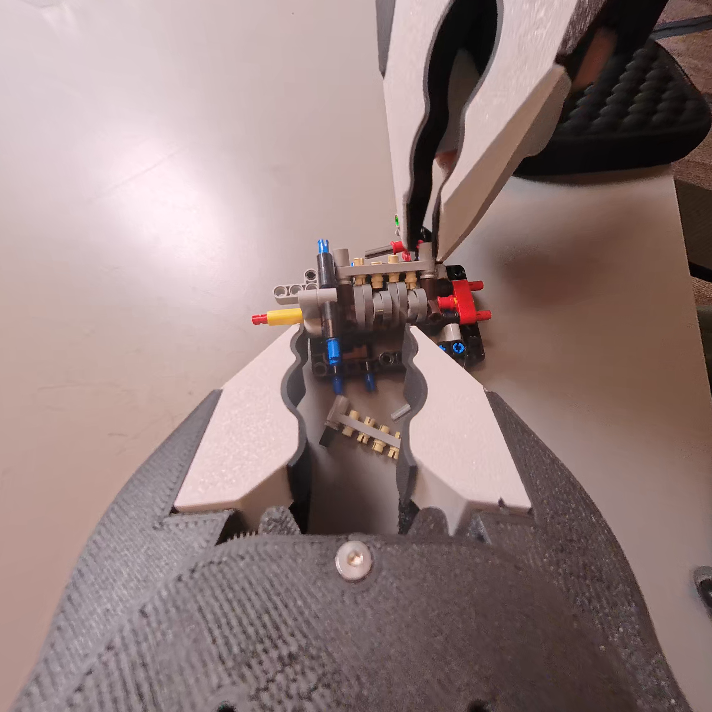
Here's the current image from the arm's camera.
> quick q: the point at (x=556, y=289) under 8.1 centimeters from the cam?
No.
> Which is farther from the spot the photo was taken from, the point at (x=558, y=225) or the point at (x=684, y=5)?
The point at (x=684, y=5).
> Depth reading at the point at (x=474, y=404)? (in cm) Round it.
9 centimeters.
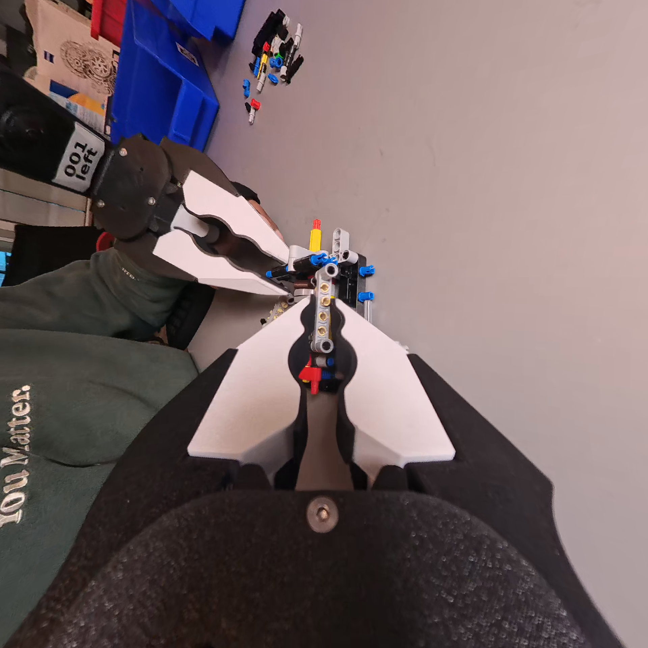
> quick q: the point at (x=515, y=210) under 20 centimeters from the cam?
Yes.
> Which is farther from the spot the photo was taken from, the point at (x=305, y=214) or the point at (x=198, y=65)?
The point at (x=198, y=65).
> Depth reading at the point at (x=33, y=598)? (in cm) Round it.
18 centimeters.
